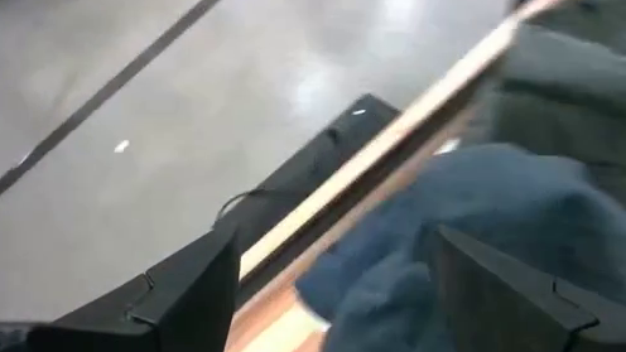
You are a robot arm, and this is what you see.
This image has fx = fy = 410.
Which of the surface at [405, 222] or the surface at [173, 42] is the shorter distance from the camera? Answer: the surface at [405, 222]
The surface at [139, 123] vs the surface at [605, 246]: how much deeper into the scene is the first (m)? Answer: 1.513 m
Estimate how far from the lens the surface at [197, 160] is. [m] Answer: 1.533 m
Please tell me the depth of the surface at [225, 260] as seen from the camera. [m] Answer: 0.090 m
